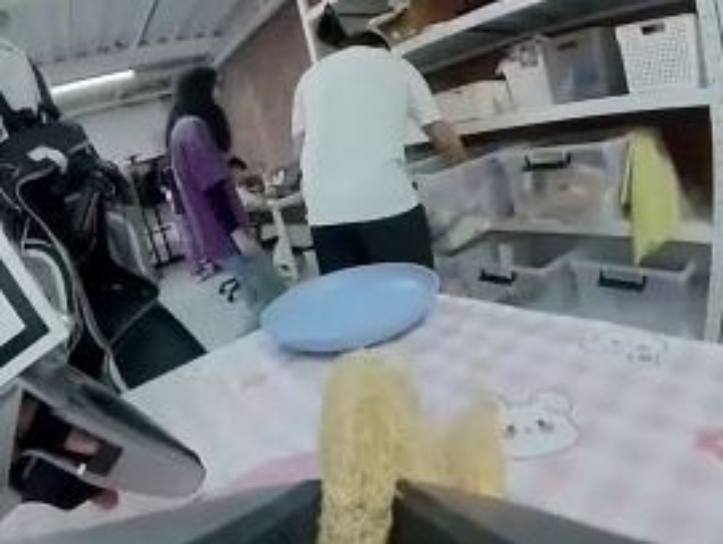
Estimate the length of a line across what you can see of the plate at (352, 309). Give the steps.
Physical size ≈ 23.9 cm
Opposite edges: (263, 328), (436, 290)
Size in pixels = √((436 − 263)² + (328 − 290)²) = 177 px
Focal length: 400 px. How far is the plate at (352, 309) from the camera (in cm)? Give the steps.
Distance = focal length × physical size / size in pixels = 400 × 23.9 / 177 = 54.0 cm
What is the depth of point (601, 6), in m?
1.31
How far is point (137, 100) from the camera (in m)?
5.04
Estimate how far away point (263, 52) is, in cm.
367.2
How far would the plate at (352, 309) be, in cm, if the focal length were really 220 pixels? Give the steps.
Distance = focal length × physical size / size in pixels = 220 × 23.9 / 177 = 29.7 cm
